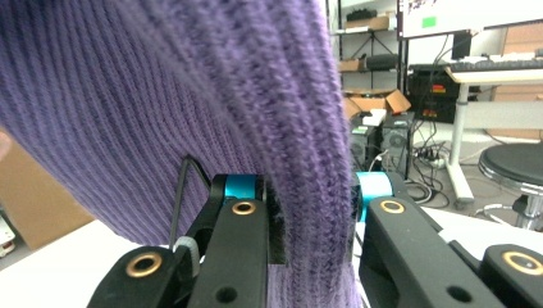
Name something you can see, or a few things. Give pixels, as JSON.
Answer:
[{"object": "beanie", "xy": [159, 96]}]

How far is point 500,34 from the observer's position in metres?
1.940

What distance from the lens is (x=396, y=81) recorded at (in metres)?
2.781

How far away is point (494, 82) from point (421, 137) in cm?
114.4

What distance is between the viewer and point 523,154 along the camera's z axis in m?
0.920

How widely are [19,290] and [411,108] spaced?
2.842 meters

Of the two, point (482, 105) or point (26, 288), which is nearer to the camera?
point (26, 288)

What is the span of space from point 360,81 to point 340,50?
1.403ft

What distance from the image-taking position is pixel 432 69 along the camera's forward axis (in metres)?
2.363

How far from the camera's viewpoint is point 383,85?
9.544 feet

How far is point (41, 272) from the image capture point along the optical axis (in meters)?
0.356

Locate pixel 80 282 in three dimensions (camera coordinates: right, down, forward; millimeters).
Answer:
(-227, 154, 327)

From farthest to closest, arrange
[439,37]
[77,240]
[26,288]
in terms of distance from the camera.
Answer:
[439,37] → [77,240] → [26,288]

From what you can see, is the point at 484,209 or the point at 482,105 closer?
the point at 484,209

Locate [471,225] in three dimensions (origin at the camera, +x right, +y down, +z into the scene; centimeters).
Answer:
(25.3, 9.1, 34.9)

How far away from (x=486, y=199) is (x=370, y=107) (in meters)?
1.159

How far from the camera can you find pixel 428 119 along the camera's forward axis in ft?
8.286

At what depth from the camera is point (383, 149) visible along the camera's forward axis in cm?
161.0
